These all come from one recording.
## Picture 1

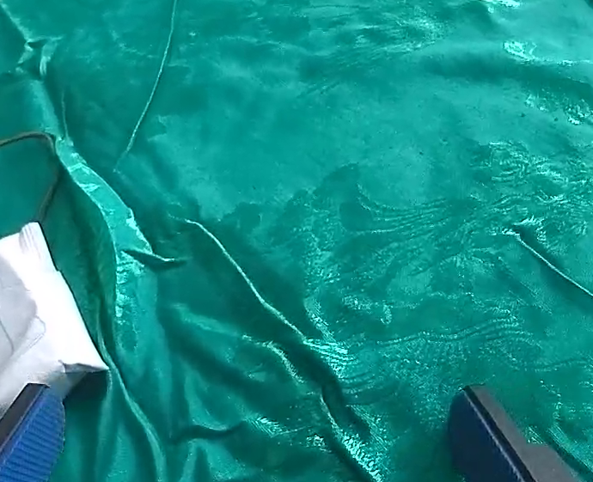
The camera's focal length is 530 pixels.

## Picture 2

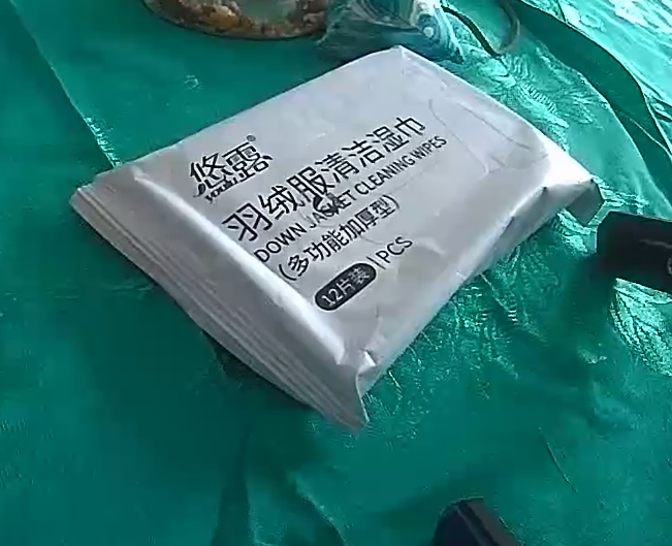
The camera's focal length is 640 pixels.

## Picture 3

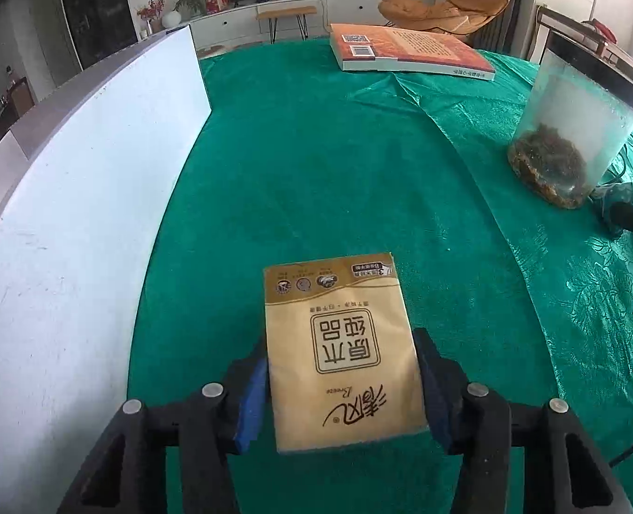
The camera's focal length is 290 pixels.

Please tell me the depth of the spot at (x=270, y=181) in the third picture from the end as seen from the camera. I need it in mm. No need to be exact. about 175 millimetres
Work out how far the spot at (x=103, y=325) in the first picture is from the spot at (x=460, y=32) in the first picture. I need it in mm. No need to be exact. about 174 millimetres
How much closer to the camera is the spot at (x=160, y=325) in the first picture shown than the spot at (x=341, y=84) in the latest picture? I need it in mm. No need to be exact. 104 millimetres
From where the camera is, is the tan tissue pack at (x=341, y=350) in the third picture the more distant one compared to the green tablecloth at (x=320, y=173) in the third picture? no
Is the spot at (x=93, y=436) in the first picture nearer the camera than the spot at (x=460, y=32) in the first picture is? yes
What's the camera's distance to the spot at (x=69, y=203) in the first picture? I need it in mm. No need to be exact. about 199 millimetres
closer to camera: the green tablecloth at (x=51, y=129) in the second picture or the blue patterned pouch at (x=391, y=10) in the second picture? the green tablecloth
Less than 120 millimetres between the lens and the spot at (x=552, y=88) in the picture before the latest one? no
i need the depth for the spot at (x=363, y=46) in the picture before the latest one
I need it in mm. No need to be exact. about 204 millimetres
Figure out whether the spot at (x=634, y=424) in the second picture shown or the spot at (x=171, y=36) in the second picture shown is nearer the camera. the spot at (x=634, y=424) in the second picture shown
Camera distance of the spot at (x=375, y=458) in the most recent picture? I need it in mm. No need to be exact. about 92 millimetres
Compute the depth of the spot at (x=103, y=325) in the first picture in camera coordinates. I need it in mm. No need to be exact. about 156 millimetres
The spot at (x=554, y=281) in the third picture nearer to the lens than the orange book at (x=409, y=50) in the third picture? yes
